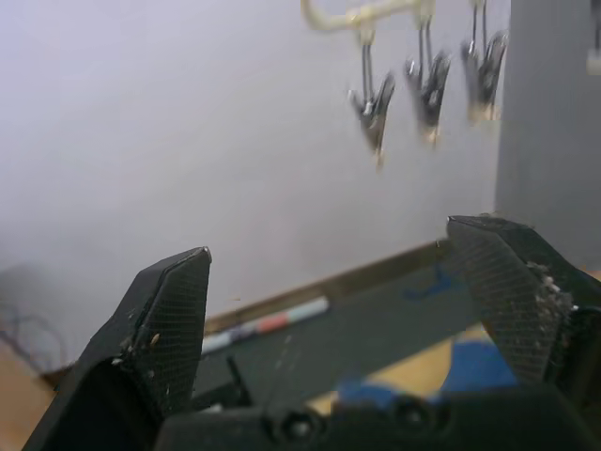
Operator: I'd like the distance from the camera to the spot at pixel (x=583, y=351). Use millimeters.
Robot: 61 mm
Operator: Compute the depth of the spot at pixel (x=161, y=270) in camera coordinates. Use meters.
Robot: 0.082 m
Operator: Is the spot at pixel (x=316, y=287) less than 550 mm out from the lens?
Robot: Nope
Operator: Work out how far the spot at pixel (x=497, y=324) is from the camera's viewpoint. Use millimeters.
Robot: 82 mm
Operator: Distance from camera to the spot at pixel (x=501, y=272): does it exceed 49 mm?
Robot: Yep
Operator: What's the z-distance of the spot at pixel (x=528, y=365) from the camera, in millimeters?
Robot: 71 mm
